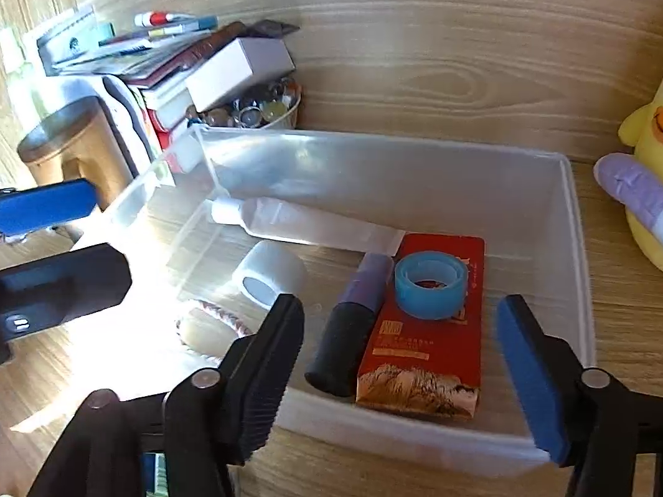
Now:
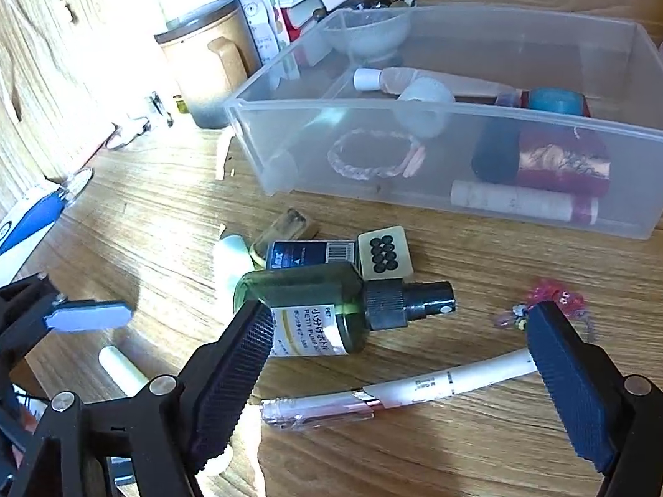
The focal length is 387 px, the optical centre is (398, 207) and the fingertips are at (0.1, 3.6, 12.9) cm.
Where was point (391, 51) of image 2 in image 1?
[255, 177]
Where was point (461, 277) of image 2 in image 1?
out of view
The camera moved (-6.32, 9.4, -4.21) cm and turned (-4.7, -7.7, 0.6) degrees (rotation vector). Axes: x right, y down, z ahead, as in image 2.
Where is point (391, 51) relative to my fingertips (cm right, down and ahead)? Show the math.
Match in image 1: (255, 177)
Lens distortion: too large to triangulate
Depth ≈ 32.3 cm
Right of the camera ≈ -0.6 cm
Down from the camera ≈ -13.9 cm
From the fingertips = (right, down, depth) - fingertips = (-0.6, -13.9, 32.3) - (0.1, 3.6, 12.9) = (-0.7, -17.5, 19.4) cm
Between the fingers? no
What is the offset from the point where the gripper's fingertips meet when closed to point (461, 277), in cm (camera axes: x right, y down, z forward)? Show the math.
Match in image 1: out of view, so can't triangulate
Depth ≈ 19.3 cm
Right of the camera = (x - centre x) × depth / focal length = (461 - 398) × 19.3 / 387 = 3.1 cm
Down from the camera = (y - centre y) × depth / focal length = (277 - 207) × 19.3 / 387 = 3.5 cm
From the fingertips = (right, down, depth) - fingertips = (3.1, 3.5, 19.3) - (0.1, 3.6, 12.9) = (3.0, -0.1, 6.4) cm
Between the fingers? no
